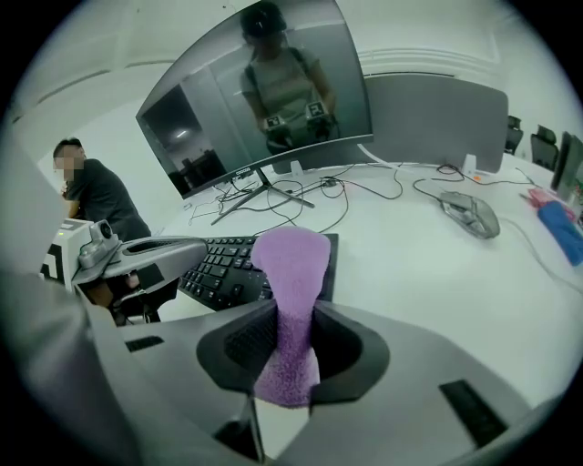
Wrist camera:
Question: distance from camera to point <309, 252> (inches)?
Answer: 4 inches

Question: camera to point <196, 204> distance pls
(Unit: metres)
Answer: 0.76 metres

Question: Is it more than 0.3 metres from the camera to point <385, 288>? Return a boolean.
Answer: false

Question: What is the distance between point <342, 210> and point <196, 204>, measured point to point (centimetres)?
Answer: 89 centimetres

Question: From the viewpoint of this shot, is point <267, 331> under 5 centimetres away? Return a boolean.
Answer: false

